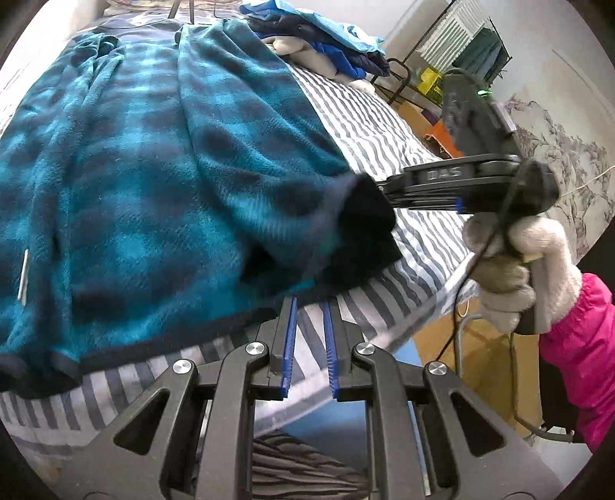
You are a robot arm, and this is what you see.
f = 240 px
Query: Any striped bed in view? Return JSON.
Result: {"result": true}
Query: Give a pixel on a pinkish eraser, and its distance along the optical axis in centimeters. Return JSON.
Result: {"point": null, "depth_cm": null}
Query: How far does the spot at pixel (308, 397) lie from the point of view of this shot, in centimeters? Return JSON.
Result: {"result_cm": 12.5}
Query: Judging by depth only, is the spot at pixel (210, 189) nearer to the viewer than the spot at pixel (240, 327)? Return JSON.
Result: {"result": false}
